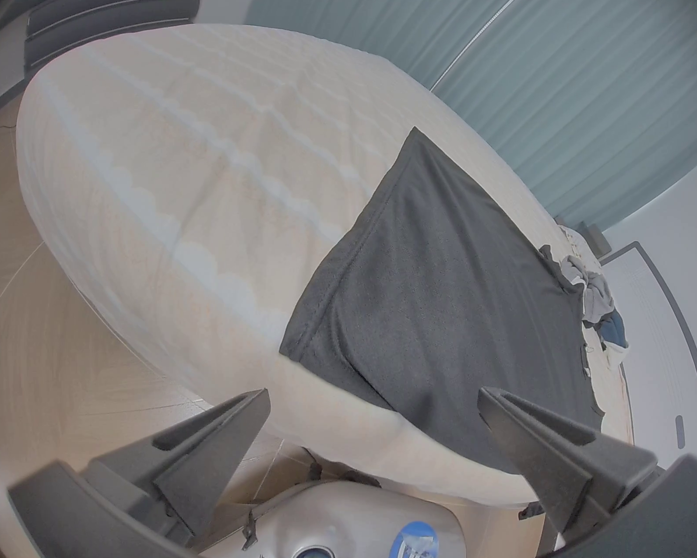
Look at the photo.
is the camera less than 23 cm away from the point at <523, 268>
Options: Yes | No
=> No
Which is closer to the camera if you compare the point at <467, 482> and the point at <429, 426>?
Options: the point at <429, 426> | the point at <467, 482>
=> the point at <429, 426>
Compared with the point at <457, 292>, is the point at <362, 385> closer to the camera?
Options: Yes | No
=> Yes
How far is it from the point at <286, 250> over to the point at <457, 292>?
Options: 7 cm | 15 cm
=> 15 cm
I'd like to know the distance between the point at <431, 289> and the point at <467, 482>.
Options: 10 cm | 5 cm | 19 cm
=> 19 cm
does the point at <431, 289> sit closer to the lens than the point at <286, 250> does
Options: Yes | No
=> No
